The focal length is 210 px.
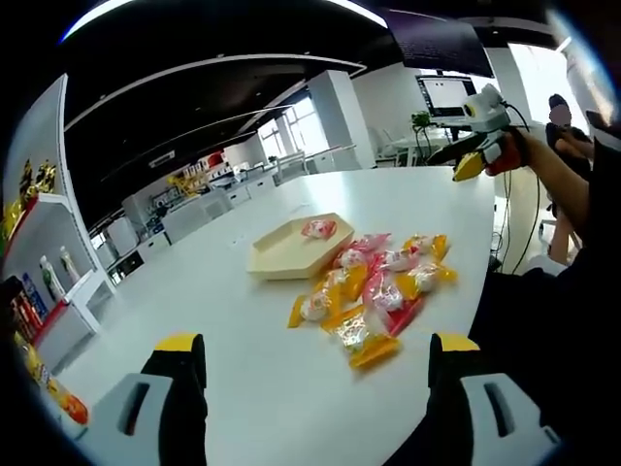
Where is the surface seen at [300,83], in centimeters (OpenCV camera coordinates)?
(-39.7, -370.2, 395.6)

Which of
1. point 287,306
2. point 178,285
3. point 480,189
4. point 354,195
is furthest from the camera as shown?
point 354,195

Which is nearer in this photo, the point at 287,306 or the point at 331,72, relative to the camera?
the point at 287,306

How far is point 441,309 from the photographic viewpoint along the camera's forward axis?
181mm

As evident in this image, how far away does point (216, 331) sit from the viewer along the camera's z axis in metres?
0.257

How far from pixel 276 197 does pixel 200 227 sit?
49.6cm

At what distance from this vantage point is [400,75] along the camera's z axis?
127.60 inches

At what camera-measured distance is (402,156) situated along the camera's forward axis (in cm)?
226.4

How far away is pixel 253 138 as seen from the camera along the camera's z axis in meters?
5.625

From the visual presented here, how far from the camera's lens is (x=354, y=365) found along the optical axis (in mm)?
154

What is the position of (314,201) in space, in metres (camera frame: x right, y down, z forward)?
(-0.006, -0.121, 0.704)

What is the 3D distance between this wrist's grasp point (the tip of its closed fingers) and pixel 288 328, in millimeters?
130

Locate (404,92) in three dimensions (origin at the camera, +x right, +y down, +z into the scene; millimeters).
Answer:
(1956, -3207, 3427)

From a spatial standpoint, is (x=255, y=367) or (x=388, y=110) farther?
(x=388, y=110)

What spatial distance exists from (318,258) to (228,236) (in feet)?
1.594

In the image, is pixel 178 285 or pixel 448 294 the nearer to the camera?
pixel 448 294

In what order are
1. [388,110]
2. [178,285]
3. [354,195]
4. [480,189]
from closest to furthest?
1. [480,189]
2. [178,285]
3. [354,195]
4. [388,110]

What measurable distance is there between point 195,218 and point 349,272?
1102 mm

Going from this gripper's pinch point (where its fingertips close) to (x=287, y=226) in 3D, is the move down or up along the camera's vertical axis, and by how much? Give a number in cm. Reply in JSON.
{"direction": "up", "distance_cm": 7.3}

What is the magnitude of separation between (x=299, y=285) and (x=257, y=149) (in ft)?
20.761

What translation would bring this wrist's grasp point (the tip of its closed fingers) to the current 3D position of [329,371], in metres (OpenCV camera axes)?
(0.015, 0.079, 0.041)

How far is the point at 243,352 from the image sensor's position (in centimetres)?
21.1

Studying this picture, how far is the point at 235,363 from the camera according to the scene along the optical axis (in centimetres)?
19.7

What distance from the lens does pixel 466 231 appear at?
0.278 meters

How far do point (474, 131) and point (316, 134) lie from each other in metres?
5.261

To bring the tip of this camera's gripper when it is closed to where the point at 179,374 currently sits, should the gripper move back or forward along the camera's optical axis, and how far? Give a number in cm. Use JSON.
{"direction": "back", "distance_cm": 7.1}

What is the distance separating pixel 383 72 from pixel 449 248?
5.175 metres
